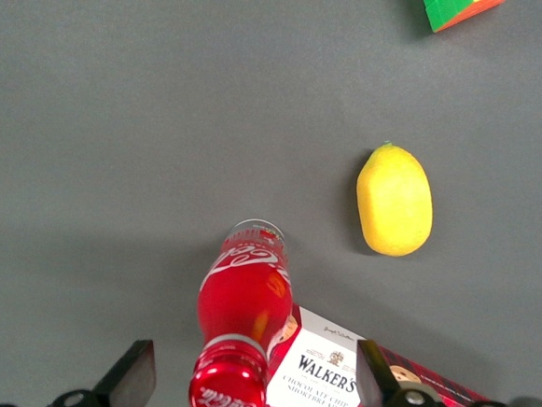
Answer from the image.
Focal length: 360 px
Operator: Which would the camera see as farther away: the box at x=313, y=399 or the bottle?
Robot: the box
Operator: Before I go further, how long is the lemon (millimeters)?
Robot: around 83 mm
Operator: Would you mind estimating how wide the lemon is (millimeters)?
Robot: around 50 mm
